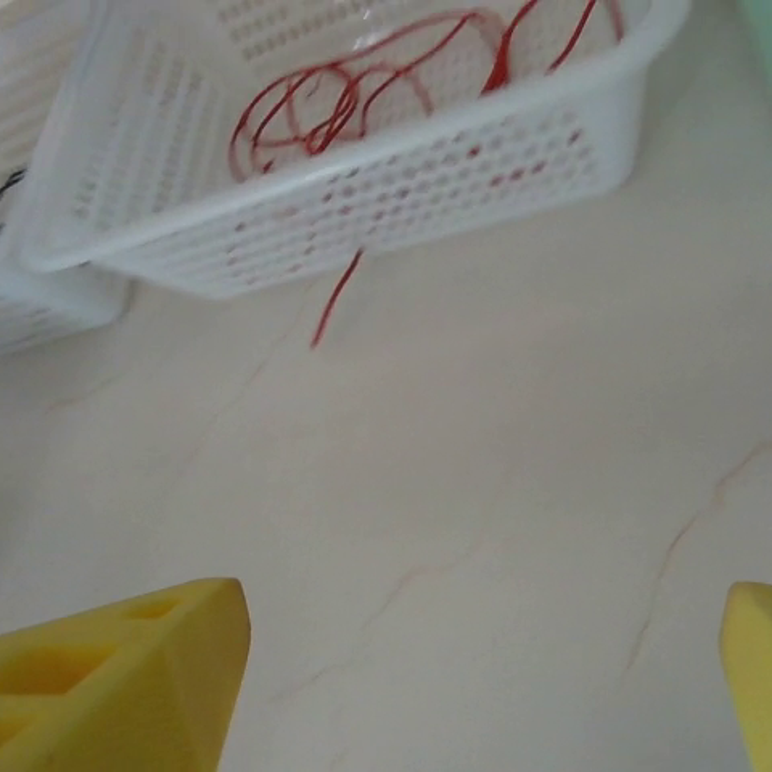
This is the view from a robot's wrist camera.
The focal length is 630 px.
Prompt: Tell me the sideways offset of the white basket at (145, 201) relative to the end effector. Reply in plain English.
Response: Around 21.0 centimetres to the left.

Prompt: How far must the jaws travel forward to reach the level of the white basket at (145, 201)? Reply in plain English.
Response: Approximately 32.9 centimetres.

